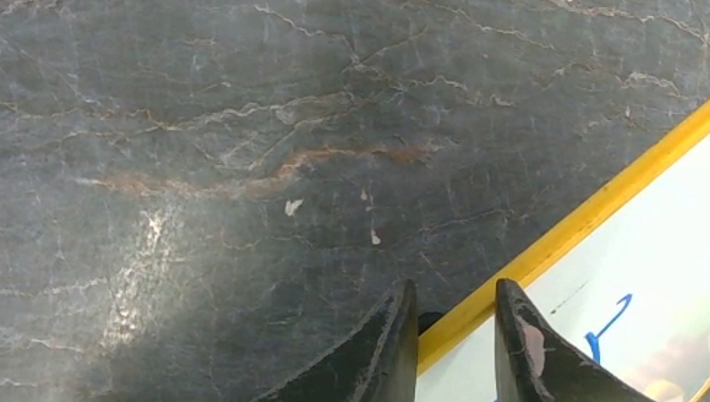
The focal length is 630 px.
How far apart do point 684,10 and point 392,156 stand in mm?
217

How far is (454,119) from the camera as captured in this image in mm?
353

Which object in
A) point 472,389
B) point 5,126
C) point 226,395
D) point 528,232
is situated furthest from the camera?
point 528,232

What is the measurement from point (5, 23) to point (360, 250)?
0.196m

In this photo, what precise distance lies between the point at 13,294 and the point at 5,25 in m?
0.124

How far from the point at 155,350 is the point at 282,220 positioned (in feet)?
0.293

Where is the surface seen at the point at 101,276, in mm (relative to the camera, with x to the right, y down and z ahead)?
(-120, 37, 326)

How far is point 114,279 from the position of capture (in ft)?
1.072

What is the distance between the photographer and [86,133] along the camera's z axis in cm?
32.2

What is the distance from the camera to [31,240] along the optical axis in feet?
1.051

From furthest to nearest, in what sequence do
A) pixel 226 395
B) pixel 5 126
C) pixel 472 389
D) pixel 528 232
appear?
pixel 528 232 > pixel 226 395 > pixel 5 126 > pixel 472 389

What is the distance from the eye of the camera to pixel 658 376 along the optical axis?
28.1 centimetres

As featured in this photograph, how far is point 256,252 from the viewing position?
0.337m

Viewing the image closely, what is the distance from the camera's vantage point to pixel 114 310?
0.327 meters

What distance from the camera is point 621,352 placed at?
0.748 feet

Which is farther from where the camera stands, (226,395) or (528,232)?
(528,232)

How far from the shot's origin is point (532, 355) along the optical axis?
0.092m

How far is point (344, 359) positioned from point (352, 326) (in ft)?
0.834

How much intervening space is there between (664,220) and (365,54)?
20.5 centimetres

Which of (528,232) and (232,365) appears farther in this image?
(528,232)

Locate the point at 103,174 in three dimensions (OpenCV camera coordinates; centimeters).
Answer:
(-11.8, -1.3, 32.4)

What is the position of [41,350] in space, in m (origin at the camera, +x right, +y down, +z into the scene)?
(-0.146, 0.071, 0.322)
